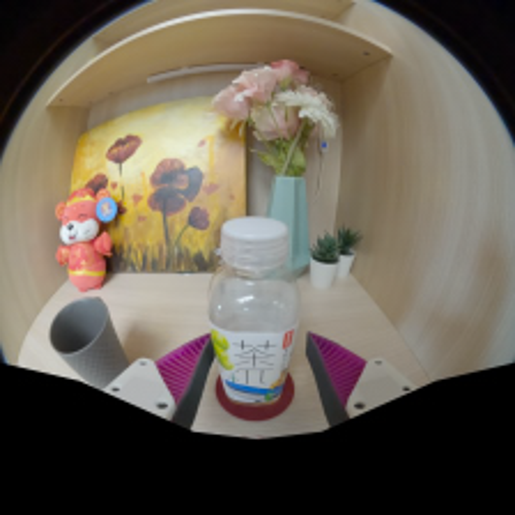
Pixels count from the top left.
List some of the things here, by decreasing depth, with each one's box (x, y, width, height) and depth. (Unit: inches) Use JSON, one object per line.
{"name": "small potted succulent", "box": [338, 228, 25, 50], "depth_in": 15.1}
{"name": "small potted succulent", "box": [310, 232, 28, 58], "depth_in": 14.7}
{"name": "yellow flower painting", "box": [71, 97, 175, 177], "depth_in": 14.1}
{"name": "teal vase", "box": [267, 177, 43, 99], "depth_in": 13.0}
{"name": "pink flower bouquet", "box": [212, 60, 126, 117], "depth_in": 9.7}
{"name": "dark red coaster", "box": [216, 375, 78, 46], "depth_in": 6.3}
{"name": "clear plastic bottle", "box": [209, 216, 90, 191], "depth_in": 4.2}

